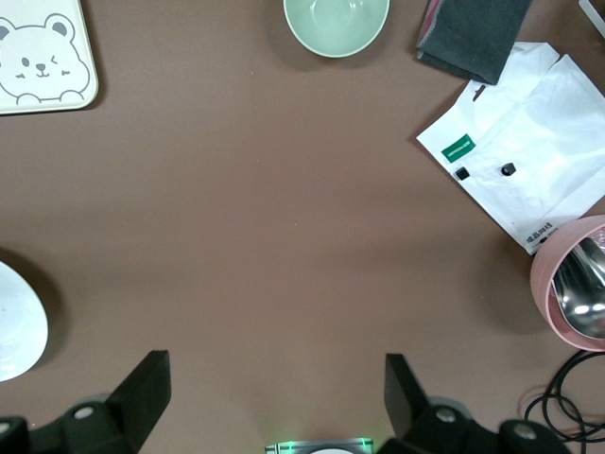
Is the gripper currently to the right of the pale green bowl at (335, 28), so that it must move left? no
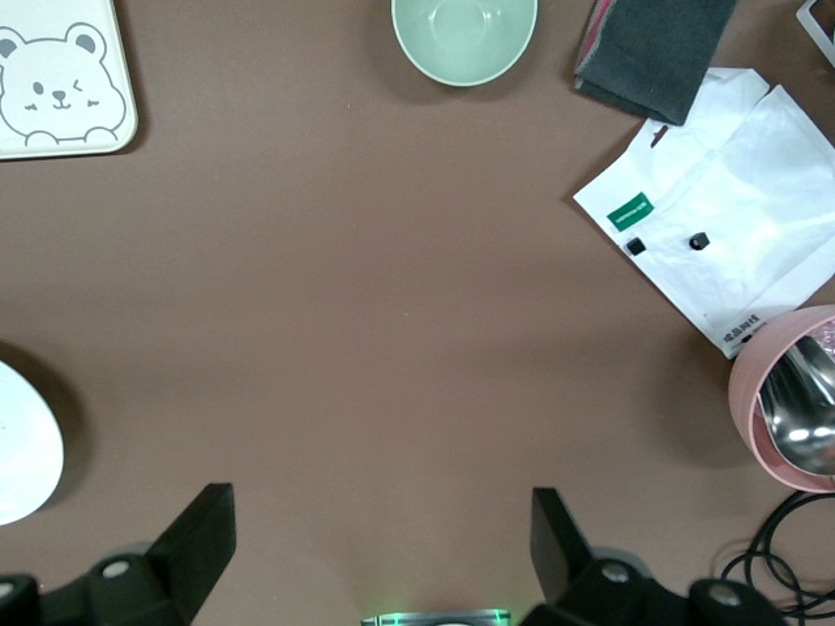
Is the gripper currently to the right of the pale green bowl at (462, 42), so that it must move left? no
